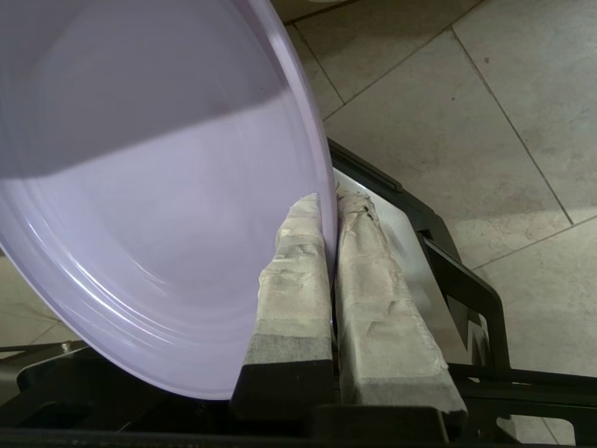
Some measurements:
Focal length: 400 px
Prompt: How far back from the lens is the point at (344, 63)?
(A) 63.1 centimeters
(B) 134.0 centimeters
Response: (A) 63.1 centimeters

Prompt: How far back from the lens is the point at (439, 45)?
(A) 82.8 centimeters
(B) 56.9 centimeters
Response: (B) 56.9 centimeters

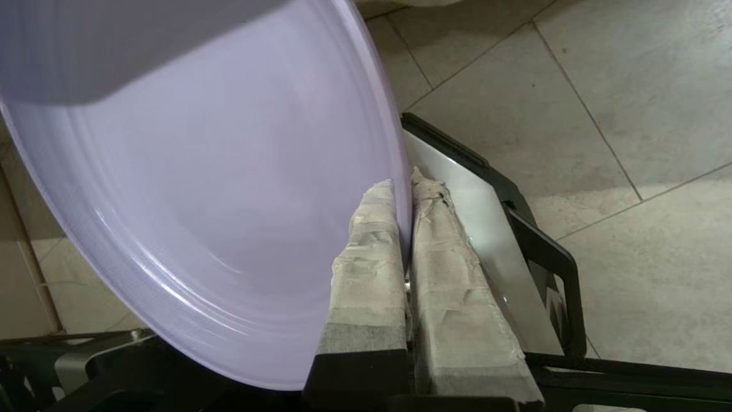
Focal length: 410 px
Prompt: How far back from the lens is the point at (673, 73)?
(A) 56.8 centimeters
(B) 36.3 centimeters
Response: (A) 56.8 centimeters

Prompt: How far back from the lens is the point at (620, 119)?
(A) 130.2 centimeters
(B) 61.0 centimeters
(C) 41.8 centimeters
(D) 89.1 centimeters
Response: (B) 61.0 centimeters

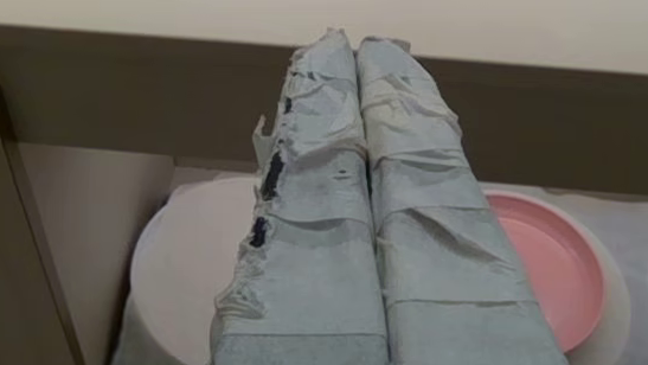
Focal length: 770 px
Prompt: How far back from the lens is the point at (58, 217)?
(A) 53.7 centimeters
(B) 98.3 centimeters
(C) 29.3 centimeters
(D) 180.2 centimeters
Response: (A) 53.7 centimeters

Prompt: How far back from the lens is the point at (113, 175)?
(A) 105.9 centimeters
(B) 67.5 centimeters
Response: (B) 67.5 centimeters

